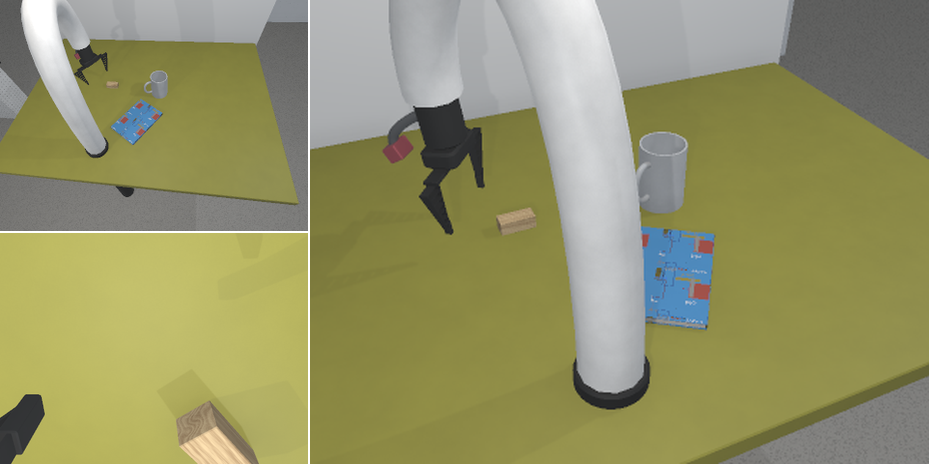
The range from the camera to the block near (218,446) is 155 mm.
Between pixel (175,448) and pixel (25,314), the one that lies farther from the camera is pixel (175,448).
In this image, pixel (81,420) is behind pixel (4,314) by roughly 36 mm.
